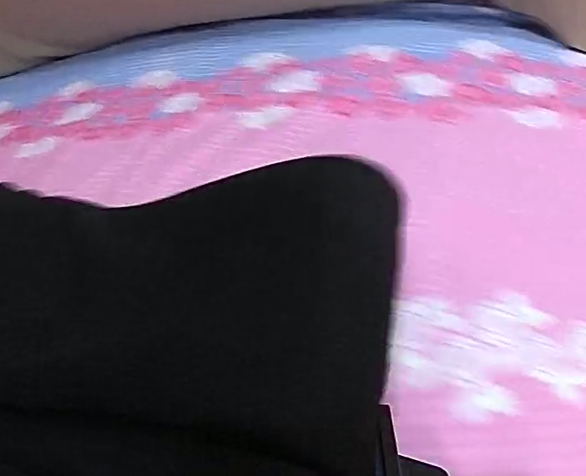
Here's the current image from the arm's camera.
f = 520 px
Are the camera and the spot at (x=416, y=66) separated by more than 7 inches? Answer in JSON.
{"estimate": true}

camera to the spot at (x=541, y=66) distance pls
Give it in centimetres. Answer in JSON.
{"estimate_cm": 34.8}

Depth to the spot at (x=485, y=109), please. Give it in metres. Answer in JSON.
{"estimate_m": 0.296}

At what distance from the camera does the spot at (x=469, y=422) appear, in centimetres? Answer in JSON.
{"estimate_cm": 13.8}

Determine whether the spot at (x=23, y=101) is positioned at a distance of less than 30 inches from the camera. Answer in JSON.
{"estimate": true}

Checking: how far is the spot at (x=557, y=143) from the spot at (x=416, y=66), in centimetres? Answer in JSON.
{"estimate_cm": 13.0}

